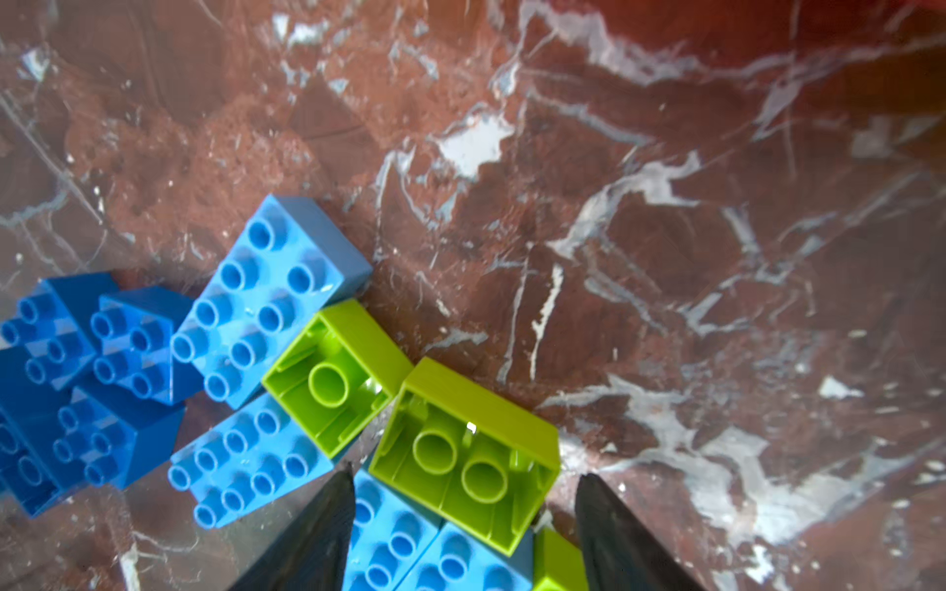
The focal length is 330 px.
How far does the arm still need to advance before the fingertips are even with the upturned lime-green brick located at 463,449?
0.9 cm
